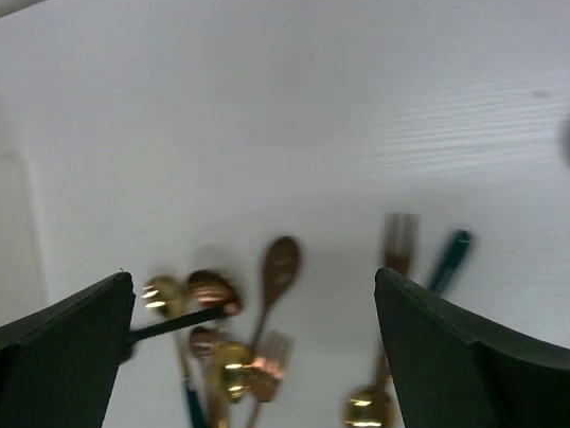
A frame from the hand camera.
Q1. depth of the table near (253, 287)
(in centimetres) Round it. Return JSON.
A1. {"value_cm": 36}

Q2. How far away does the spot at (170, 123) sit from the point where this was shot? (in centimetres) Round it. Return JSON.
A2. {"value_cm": 37}

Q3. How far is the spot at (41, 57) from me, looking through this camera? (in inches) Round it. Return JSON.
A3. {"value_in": 16}

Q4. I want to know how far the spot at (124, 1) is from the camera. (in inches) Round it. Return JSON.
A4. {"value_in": 15}

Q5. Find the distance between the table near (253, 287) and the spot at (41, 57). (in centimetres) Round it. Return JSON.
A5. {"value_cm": 32}

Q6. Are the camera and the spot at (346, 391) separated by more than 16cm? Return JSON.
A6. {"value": true}

